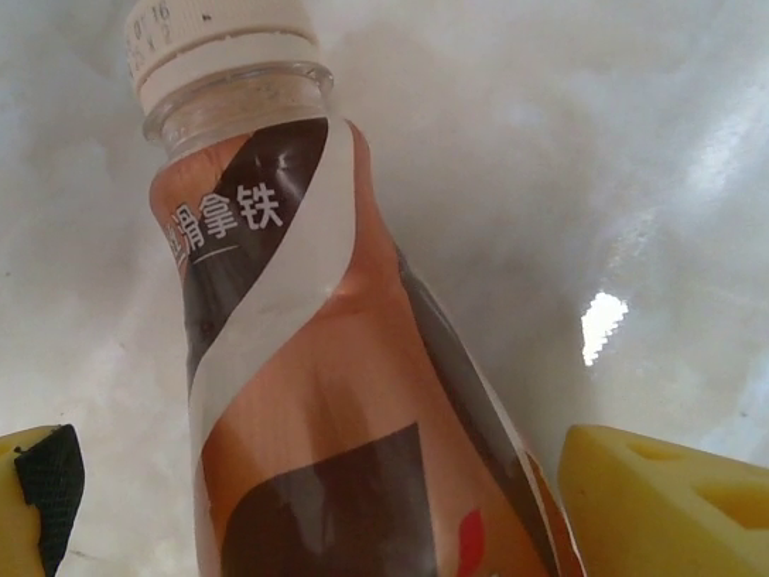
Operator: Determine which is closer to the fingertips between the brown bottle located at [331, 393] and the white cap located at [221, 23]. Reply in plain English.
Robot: The brown bottle is the closer one.
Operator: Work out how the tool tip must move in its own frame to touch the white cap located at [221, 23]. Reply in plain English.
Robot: Go 14 mm to the left, 66 mm up and 17 mm forward.
